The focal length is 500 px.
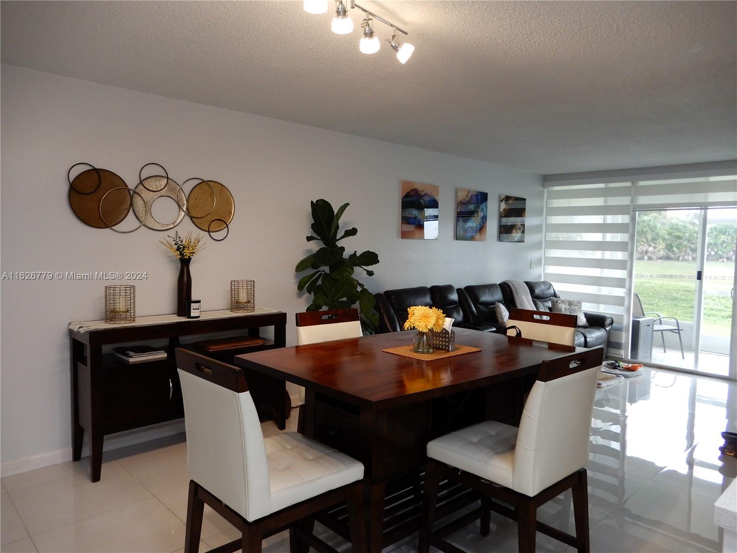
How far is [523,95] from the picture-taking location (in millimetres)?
3547

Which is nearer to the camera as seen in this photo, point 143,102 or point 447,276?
point 143,102

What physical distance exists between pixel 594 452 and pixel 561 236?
14.8ft

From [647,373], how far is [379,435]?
527cm

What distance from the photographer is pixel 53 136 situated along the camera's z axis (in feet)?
10.5

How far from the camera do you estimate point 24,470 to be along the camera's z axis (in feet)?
10.4

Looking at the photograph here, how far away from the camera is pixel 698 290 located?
239 inches

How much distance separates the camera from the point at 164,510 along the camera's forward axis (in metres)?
2.69

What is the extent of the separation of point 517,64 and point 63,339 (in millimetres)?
3373

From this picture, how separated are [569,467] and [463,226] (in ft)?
14.6

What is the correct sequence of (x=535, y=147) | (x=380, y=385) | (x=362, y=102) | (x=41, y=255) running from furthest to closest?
(x=535, y=147), (x=362, y=102), (x=41, y=255), (x=380, y=385)

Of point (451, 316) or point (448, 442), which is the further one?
point (451, 316)

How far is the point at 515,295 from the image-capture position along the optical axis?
655 centimetres

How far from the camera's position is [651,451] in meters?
3.56

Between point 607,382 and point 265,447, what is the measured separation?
186 inches

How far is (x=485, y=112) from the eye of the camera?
401 cm

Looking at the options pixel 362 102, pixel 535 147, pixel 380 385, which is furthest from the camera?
pixel 535 147

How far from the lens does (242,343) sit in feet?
12.3

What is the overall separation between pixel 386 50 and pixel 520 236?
16.1 feet

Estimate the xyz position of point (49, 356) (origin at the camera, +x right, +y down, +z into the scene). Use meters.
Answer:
(-2.09, 0.52, 3.27)

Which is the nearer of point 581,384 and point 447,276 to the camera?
point 581,384

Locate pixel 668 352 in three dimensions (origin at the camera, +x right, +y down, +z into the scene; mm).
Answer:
(3866, 978, 6430)

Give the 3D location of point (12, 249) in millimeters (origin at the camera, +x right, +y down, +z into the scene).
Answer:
(-2209, -170, 3090)
